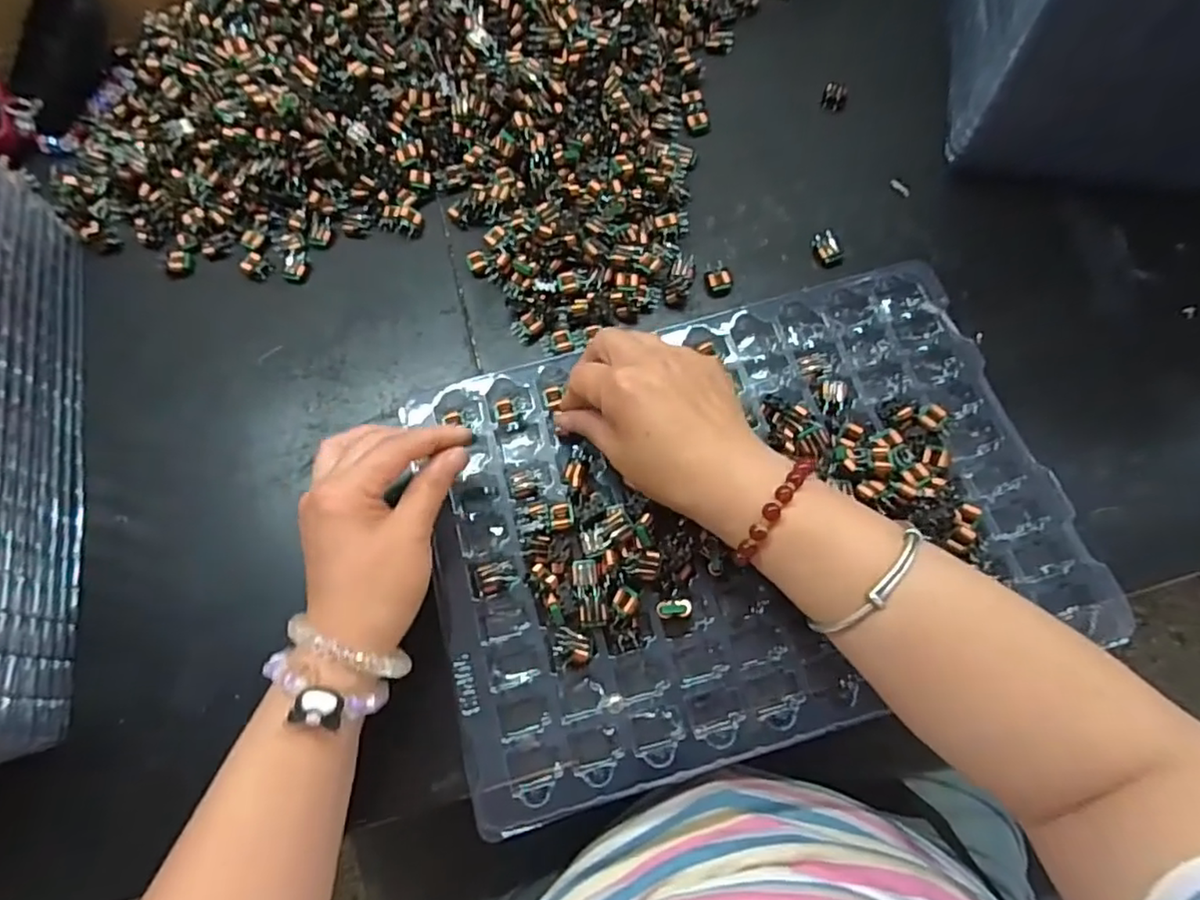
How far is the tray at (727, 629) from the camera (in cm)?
34.6
